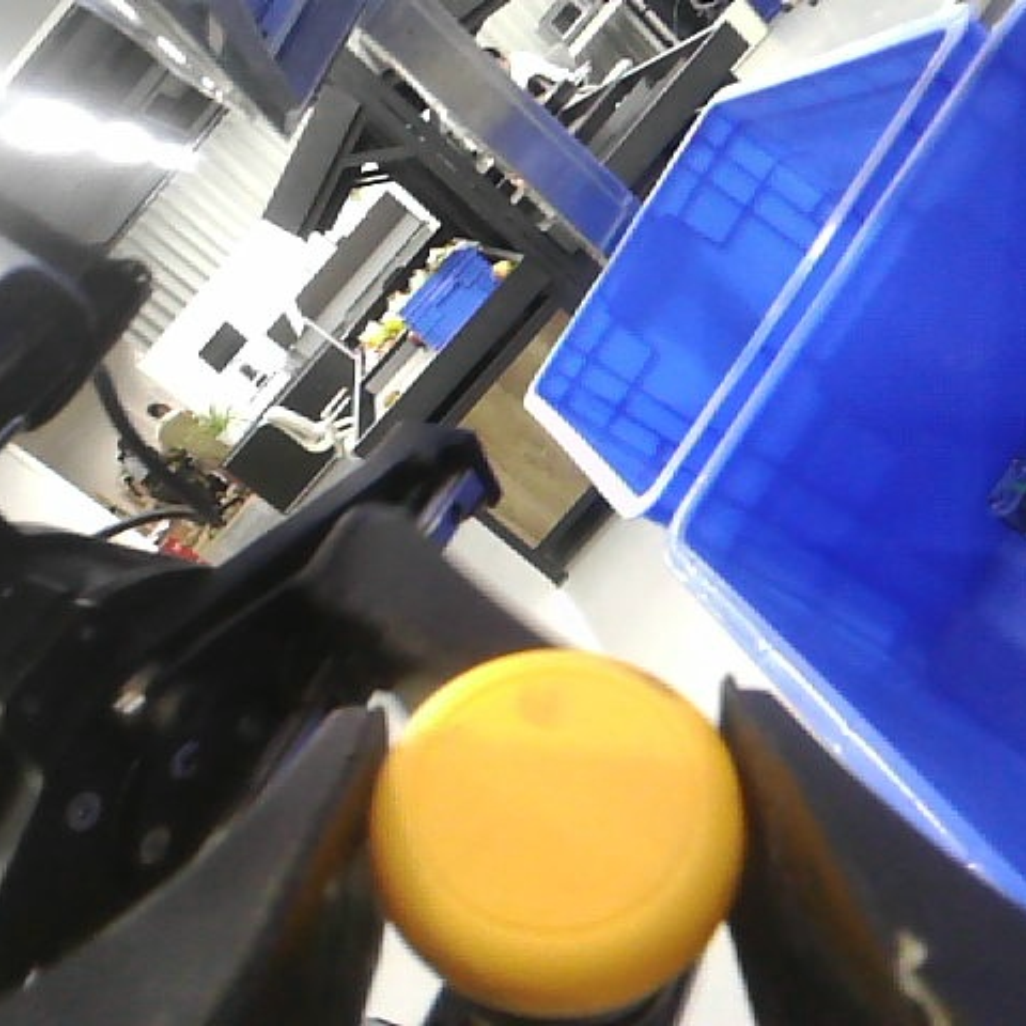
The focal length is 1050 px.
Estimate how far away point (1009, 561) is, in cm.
54.6
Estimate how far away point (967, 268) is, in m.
0.52
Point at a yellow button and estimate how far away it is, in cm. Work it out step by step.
Position in the image: (556, 828)
Opposite edges: (403, 737), (711, 933)
Apparent size = √((711 − 403)² + (933 − 737)²) = 365 px
True size ≈ 3.5 cm
Distance from the camera = focal length × true size ÷ apparent size = 1050 × 3.5 ÷ 365 = 10.1 cm
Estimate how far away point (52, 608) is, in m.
0.16
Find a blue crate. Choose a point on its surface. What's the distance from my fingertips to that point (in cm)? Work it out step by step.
Where the fingertips would meet: pixel (561, 777), depth ≈ 11.7 cm
Blue crate: pixel (785, 165), depth ≈ 93.7 cm
Forward = object depth − fingertip depth = 93.7 − 11.7 = 82.0 cm
Right of the fingertips ≈ 22.0 cm
Down from the fingertips ≈ -31.8 cm
Straight-line distance = √(forward² + right² + down²) = √(82.0² + 22.0² + (-31.8)²) = 90.7 cm
